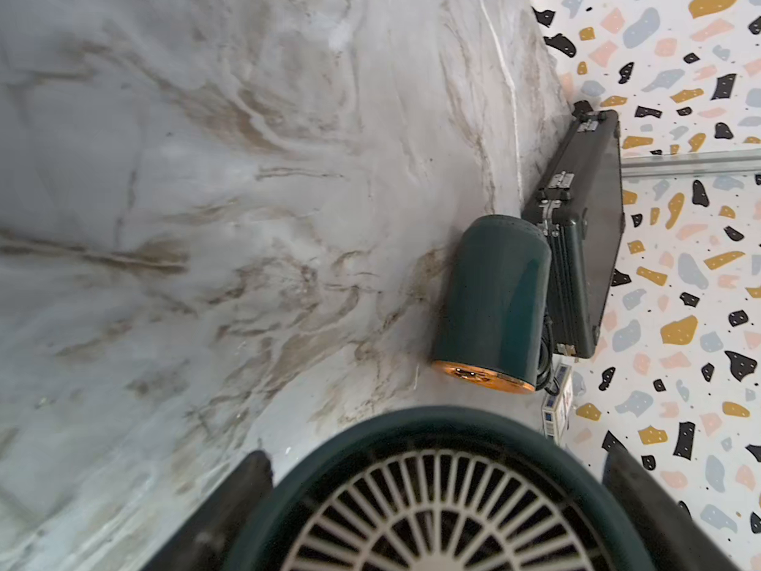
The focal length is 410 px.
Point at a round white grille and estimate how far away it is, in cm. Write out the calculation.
Position in the image: (435, 519)
Edge pixels: (309, 519), (580, 519)
Size in pixels = 580 - 309 = 271 px
Real size ≈ 4.5 cm
Depth = focal length · real size / size in pixels = 410 · 4.5 / 271 = 6.8 cm
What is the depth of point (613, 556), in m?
0.064
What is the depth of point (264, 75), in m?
0.184
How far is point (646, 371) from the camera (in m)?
0.699
